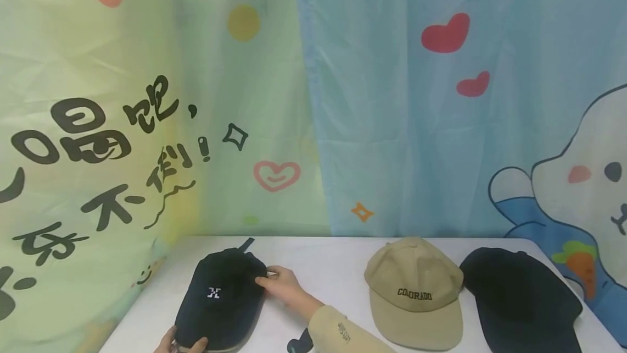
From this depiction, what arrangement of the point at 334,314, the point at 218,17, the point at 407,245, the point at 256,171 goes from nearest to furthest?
the point at 334,314
the point at 218,17
the point at 407,245
the point at 256,171

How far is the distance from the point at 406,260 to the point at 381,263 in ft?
0.26

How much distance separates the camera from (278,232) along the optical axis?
0.81 meters

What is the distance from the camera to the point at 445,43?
19.52 inches

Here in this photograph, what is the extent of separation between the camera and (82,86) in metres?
0.42

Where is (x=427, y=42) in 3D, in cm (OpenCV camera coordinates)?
(20.0, -26.3, 49.7)

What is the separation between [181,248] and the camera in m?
0.80

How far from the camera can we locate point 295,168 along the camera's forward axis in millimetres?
694

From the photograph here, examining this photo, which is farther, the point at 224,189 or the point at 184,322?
the point at 224,189

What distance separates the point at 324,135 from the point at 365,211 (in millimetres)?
256

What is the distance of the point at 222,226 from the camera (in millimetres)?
803

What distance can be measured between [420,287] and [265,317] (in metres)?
0.34

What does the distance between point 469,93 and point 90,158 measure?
27.96 inches

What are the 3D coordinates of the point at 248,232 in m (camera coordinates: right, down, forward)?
(-0.200, 0.192, 0.818)

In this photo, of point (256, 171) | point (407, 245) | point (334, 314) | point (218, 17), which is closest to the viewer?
point (334, 314)

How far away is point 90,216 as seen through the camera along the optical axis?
499 millimetres

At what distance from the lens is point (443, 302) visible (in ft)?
1.85

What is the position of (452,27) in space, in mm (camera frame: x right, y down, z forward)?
(237, -284, 483)

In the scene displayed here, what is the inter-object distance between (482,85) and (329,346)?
579 mm

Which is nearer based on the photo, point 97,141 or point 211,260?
point 97,141

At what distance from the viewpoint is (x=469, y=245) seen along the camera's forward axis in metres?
0.70

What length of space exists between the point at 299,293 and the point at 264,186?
1.027ft

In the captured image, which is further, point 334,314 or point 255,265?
point 255,265
